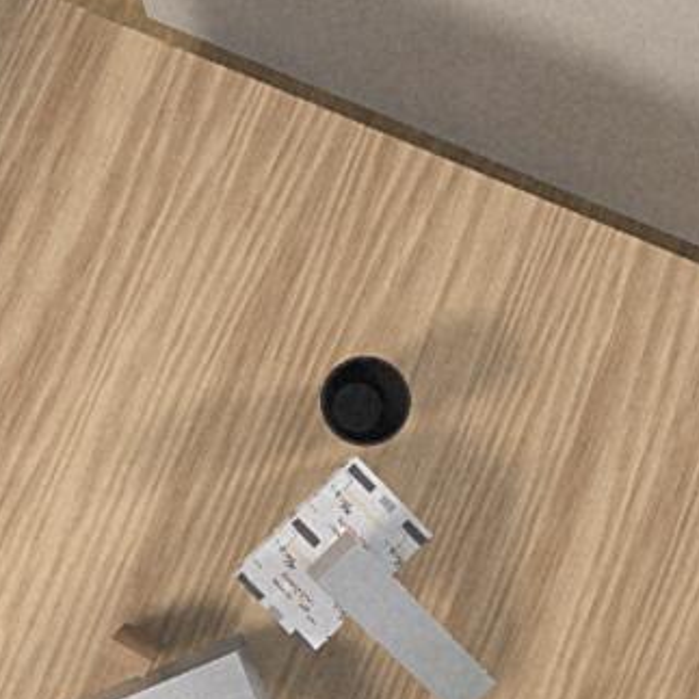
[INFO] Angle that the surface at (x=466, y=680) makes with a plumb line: 59 degrees
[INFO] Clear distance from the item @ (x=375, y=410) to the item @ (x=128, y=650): 21.7 cm
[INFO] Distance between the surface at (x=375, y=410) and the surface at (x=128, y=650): 27.1 cm
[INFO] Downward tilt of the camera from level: 82 degrees
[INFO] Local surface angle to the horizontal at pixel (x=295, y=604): 0 degrees
